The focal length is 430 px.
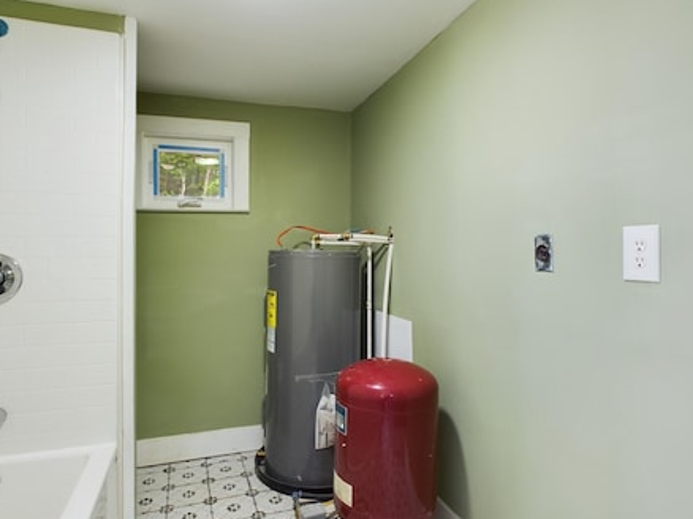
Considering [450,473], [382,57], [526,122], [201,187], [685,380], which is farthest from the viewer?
[201,187]

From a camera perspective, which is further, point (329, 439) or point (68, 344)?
point (329, 439)

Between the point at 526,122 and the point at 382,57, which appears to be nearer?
the point at 526,122

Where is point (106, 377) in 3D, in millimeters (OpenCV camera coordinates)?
(-976, 480, 1686)

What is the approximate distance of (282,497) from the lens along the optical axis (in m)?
2.13

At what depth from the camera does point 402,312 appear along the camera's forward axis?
7.29 ft

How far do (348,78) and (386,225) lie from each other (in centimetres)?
83

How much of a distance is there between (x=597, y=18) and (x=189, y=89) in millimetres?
2051

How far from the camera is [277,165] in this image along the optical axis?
271cm

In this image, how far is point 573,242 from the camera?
126 centimetres

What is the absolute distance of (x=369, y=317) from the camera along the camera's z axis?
2.33 metres

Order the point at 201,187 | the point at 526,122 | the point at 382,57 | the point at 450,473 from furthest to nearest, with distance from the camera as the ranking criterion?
the point at 201,187
the point at 382,57
the point at 450,473
the point at 526,122

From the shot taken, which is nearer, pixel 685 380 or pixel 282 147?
pixel 685 380

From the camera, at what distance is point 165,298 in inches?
97.8

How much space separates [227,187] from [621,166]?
2.07 m

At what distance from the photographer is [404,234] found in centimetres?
221

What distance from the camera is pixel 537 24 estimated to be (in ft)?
4.57

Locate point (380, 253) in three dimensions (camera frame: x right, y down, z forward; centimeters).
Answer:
(19, -3, 247)

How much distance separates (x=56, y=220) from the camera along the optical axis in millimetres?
1622

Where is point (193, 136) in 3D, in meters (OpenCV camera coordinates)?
(-0.92, -0.73, 2.54)

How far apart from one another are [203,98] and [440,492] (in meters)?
2.48

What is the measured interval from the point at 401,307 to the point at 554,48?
4.32ft

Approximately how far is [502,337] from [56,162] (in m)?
1.80
